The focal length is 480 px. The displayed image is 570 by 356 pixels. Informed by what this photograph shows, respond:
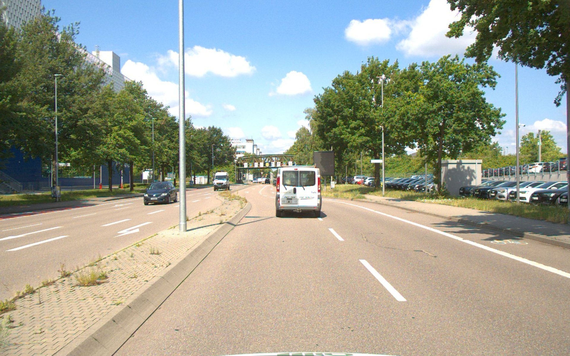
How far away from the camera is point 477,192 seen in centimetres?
3203

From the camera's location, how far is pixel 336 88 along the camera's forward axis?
5200cm

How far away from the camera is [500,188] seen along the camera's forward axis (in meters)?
29.3

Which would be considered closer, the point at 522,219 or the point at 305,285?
the point at 305,285

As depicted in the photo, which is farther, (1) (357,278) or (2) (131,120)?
(2) (131,120)

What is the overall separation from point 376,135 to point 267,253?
132 feet

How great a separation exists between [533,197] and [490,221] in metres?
9.57

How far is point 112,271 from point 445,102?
2541 cm

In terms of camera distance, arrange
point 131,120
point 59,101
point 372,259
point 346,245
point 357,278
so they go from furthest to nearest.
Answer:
1. point 131,120
2. point 59,101
3. point 346,245
4. point 372,259
5. point 357,278

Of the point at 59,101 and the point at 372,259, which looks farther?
the point at 59,101

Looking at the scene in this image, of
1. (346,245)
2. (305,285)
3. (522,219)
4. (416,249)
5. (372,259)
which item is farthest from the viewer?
(522,219)

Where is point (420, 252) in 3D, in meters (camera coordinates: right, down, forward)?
(2.86, 1.60, 10.45)

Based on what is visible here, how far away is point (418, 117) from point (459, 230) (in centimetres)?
1613

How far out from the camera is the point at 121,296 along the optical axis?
18.3 ft

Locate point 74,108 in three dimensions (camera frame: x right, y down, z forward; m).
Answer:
(-20.20, -5.94, 45.04)

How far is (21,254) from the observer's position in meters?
10.8

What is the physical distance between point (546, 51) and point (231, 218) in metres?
11.0

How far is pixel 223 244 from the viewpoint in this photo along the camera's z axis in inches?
440

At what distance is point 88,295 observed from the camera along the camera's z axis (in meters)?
5.65

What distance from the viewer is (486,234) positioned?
45.4ft

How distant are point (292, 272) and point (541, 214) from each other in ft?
43.1

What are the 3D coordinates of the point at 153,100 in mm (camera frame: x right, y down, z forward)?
(-21028, -10933, 73762)

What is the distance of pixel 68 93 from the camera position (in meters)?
51.1
